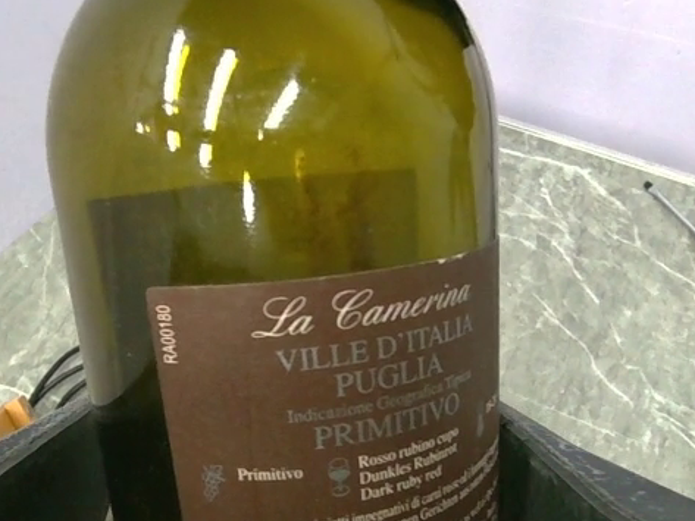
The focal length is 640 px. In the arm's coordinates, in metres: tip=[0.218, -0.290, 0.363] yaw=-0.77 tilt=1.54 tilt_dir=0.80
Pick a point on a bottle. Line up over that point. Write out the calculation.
Bottle: pixel (274, 122)
Going straight down, the gripper lands at: (295, 407)
Offset right in the image ≈ 0.008 m (as if seen from straight overhead; perspective puts the point's pixel left of the landing spot)
Offset up in the image ≈ -0.005 m (as if seen from straight overhead; perspective puts the point's pixel above the landing spot)
Image right, in the arm's axes = (cos(yaw), sin(yaw)) = (cos(-0.77), sin(-0.77)) = (0.718, -0.696)
Image up, in the arm's axes = (-sin(yaw), cos(yaw)) = (0.696, 0.718)
Move = offset right × image right + offset up × image up = 0.008 × (0.718, -0.696) + (-0.005) × (0.696, 0.718) = (0.002, -0.009) m
Goal = tip + move = (0.218, -0.290) + (0.002, -0.009) = (0.220, -0.299) m
Length of the move = √(0.002² + (-0.009)²) = 0.009 m
Lined up to begin with (within 0.02 m)? 0.009 < 0.02, so yes
